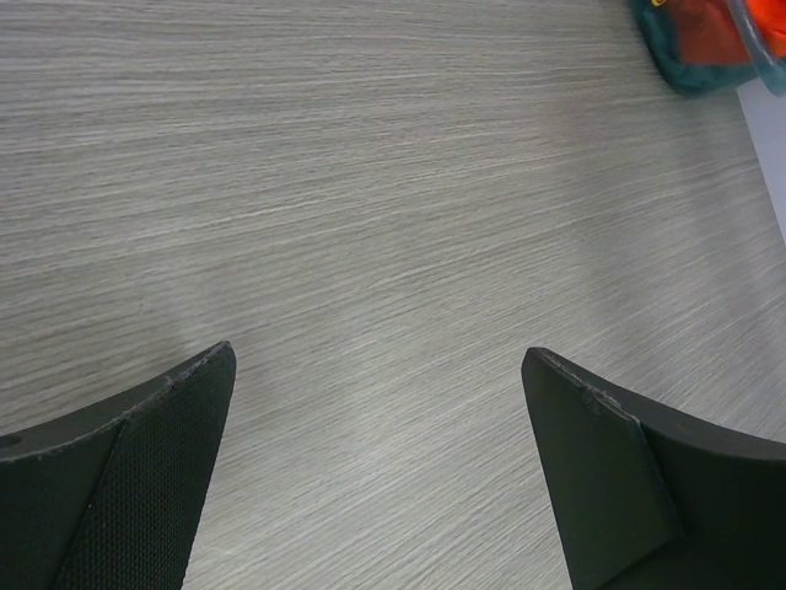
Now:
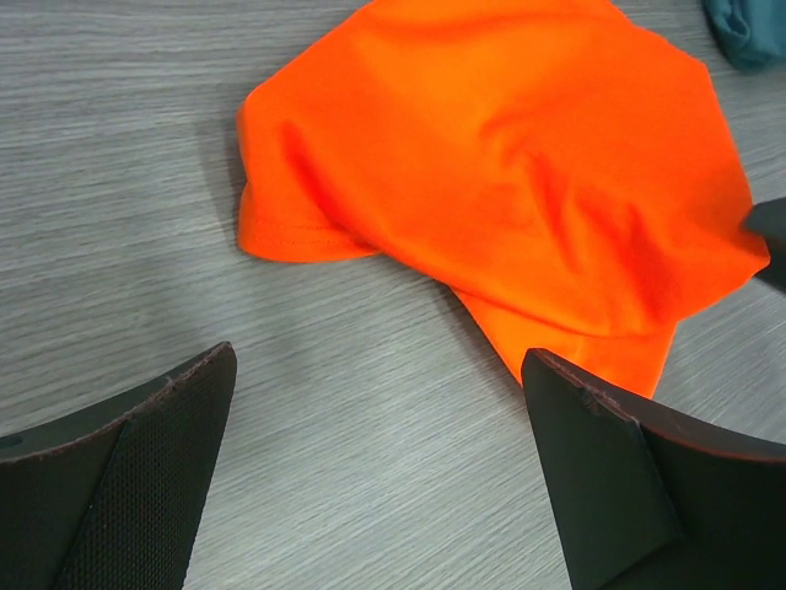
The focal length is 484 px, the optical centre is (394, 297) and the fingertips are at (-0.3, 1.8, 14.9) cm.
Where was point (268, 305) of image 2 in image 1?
[261, 295]
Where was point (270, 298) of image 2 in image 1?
[263, 288]
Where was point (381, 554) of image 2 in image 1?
[370, 530]
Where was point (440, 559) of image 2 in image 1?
[426, 536]
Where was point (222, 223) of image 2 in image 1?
[219, 221]
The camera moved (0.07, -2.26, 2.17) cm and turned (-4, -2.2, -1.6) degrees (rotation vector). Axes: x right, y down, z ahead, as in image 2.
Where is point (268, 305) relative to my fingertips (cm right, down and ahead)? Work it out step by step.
Same point in image 1: (261, 295)
Lens distortion: small
With the camera's turn undone = (261, 295) rotated by (4, 2.2, 1.6) degrees = (281, 258)
Shift in y = 258 - 305 = -47 px
Pixels from centre = 258 - 297 = -39 px
Depth = (focal length · move down - pixels from centre · move ahead) / shift = (484 · (-2.26) - (-39) · 2.17) / (-47) = (-1093.84 - (-84.63)) / (-47) = -1009.21 / (-47) = 21.5 cm
Right of the camera = (x - centre x) · depth / focal length = (268 - 394) · 21.5 / 484 = -5.6 cm
Down from the camera = (y - centre y) · depth / focal length = (305 - 297) · 21.5 / 484 = 0.4 cm
Offset = (right, down, depth) - fingertips = (-5.6, 0.4, 21.5) - (-0.3, 1.8, 14.9) = (-5.3, -1.4, 6.6) cm
If I closed now, would that point be between the fingertips? no
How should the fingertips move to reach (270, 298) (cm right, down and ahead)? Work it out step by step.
Same point in image 1: (263, 288)
Lens distortion: small
With the camera's turn undone = (263, 288) rotated by (4, 2.2, 1.6) degrees = (283, 251)
Shift in y = 251 - 298 = -47 px
Pixels from centre = 251 - 297 = -46 px
Depth = (focal length · move down - pixels from centre · move ahead) / shift = (484 · (-2.26) - (-46) · 2.17) / (-47) = (-1093.84 - (-99.82)) / (-47) = -994.02 / (-47) = 21.1 cm
Right of the camera = (x - centre x) · depth / focal length = (270 - 394) · 21.1 / 484 = -5.4 cm
Down from the camera = (y - centre y) · depth / focal length = (298 - 297) · 21.1 / 484 = 0.0 cm
Offset = (right, down, depth) - fingertips = (-5.4, 0.0, 21.1) - (-0.3, 1.8, 14.9) = (-5.1, -1.8, 6.2) cm
If I closed now, would that point be between the fingertips? no
